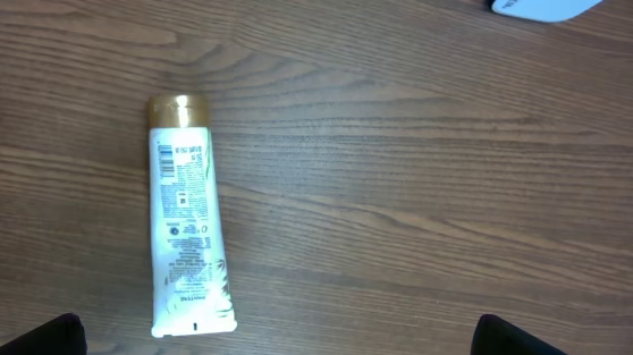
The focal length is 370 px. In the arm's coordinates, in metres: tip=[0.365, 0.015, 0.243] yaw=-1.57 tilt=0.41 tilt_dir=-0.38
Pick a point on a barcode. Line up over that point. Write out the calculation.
Barcode: at (165, 149)
Going straight down, the gripper lands at: (226, 221)
Error right in the picture ≈ -0.050 m
Error up in the picture ≈ 0.062 m
Picture right, in the arm's axes = (cos(yaw), sin(yaw)) = (cos(-1.57), sin(-1.57)) = (0.001, -1.000)
Picture up, in the arm's axes = (-sin(yaw), cos(yaw)) = (1.000, 0.001)
Move = error right × picture right + error up × picture up = -0.050 × (0.001, -1.000) + 0.062 × (1.000, 0.001) = (0.062, 0.050) m
New position = tip + move = (0.365, 0.015) + (0.062, 0.050) = (0.427, 0.065) m
Length of the move = √(0.062² + 0.050²) = 0.080 m
Lined up to begin with (within 0.02 m)? 0.080 ≥ 0.02, so no
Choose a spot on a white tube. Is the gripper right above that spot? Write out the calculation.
White tube: at (193, 302)
Going straight down, the gripper lands at: (226, 221)
Error right in the picture ≈ -0.030 m
Error up in the picture ≈ -0.069 m
Picture right, in the arm's axes = (cos(yaw), sin(yaw)) = (cos(-1.57), sin(-1.57)) = (0.001, -1.000)
Picture up, in the arm's axes = (-sin(yaw), cos(yaw)) = (1.000, 0.001)
Move = error right × picture right + error up × picture up = -0.030 × (0.001, -1.000) + (-0.069) × (1.000, 0.001) = (-0.069, 0.030) m
New position = tip + move = (0.365, 0.015) + (-0.069, 0.030) = (0.296, 0.045) m
Length of the move = √((-0.069)² + 0.030²) = 0.075 m
Lined up (within 0.02 m)? 0.075 ≥ 0.02, so no
